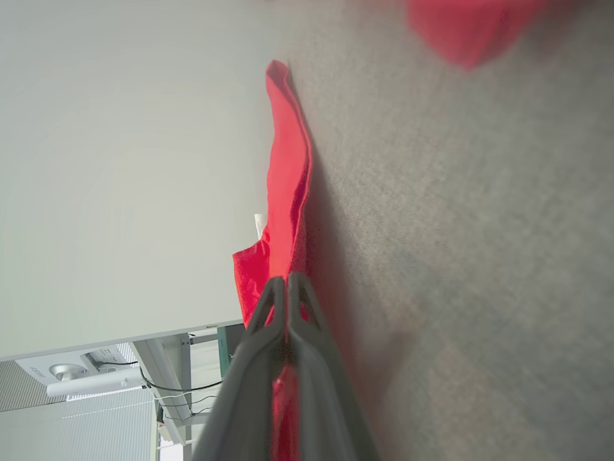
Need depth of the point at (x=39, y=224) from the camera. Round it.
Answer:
~64 cm
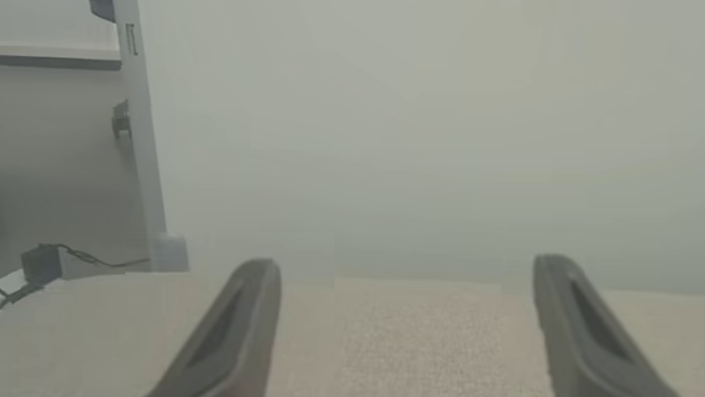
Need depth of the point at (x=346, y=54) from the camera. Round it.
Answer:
~75 cm
